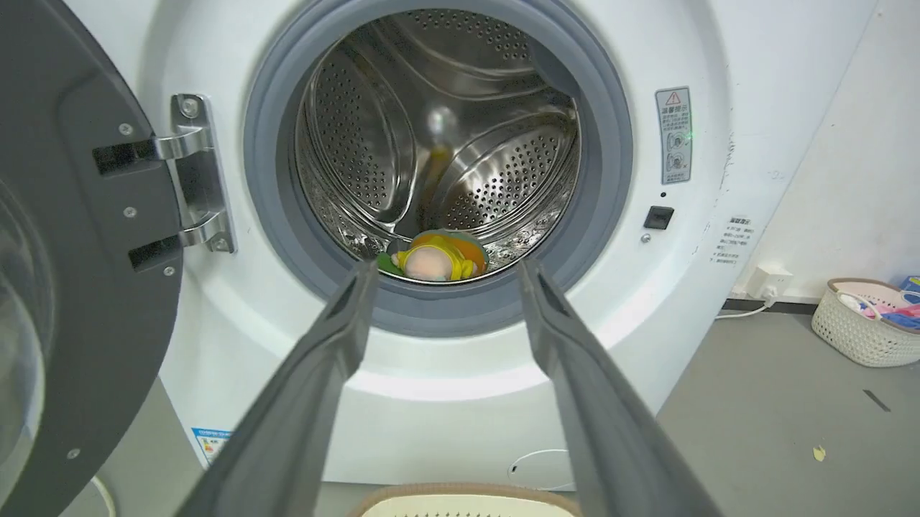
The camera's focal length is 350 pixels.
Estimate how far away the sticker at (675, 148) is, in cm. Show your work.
Physical span ≈ 8.1 cm
Endpoints: (672, 88), (678, 182)
Span in the image = √((678 - 672)² + (182 - 88)²) = 94 px
Distance from the camera = focal length × physical span / span in the image = 350 × 8.1 / 94 = 30.2 cm
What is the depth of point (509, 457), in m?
0.484
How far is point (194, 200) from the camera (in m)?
0.306
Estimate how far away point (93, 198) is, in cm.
22.2
